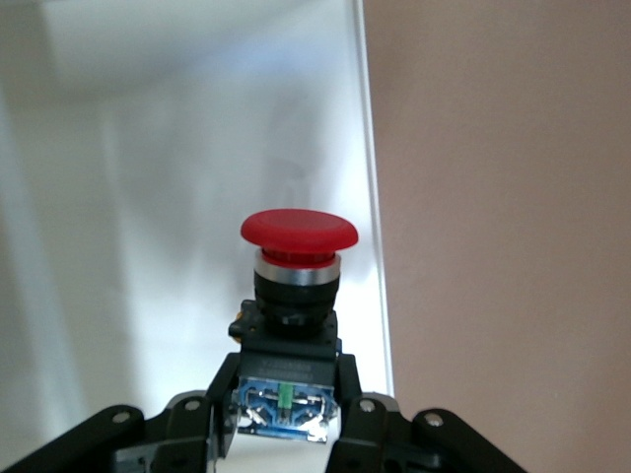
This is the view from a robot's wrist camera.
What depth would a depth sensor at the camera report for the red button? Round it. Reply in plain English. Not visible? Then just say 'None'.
The camera is separated from the red button by 12 centimetres.

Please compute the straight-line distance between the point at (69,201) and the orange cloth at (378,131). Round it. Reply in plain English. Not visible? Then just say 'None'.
None

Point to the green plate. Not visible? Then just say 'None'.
None

